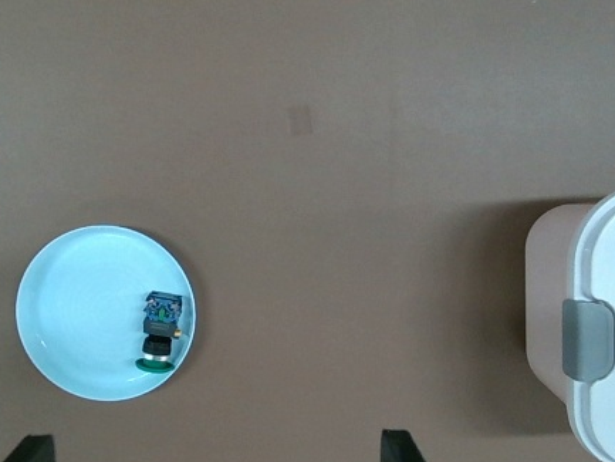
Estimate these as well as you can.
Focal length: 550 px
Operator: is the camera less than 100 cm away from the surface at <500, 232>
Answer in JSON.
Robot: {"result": true}
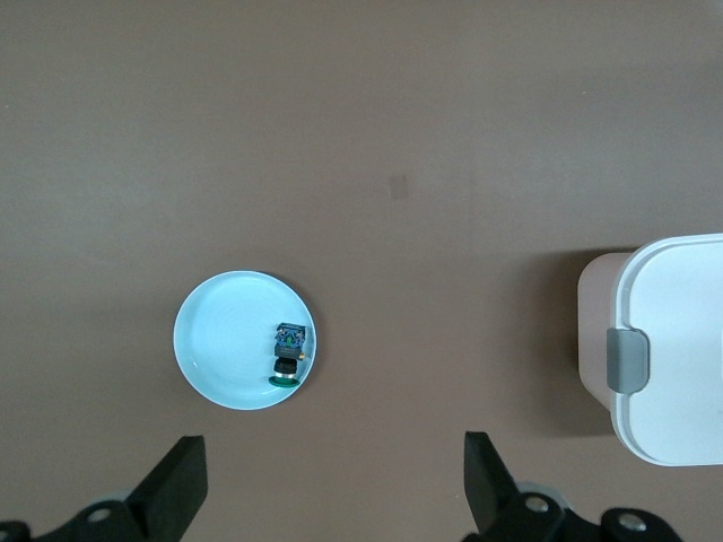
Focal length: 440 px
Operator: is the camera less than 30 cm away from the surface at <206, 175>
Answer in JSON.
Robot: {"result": false}
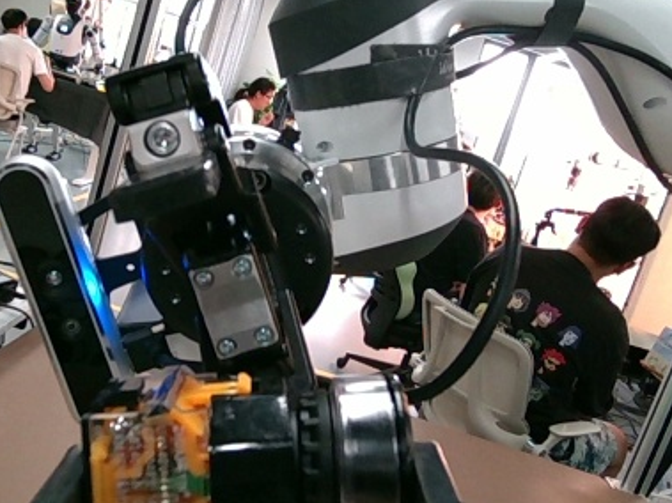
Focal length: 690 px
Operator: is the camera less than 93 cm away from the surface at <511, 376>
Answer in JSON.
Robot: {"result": false}
